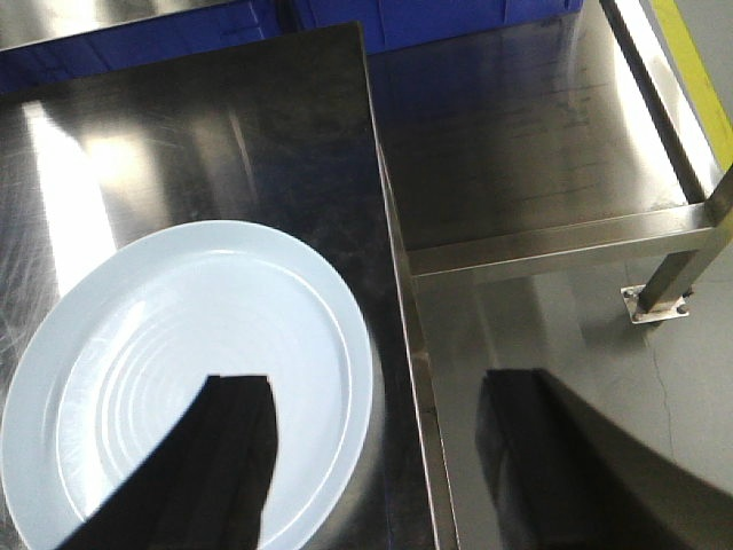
Pixel (28, 496) lies at roughly 26.5 cm from the camera.
The extra depth of pixel (578, 148) over pixel (307, 397) is 53.7 cm.
From where the picture was taken, pixel (242, 141) is about 36.9 cm away.
Of pixel (249, 50) and pixel (407, 515), the one with the larger depth is pixel (249, 50).
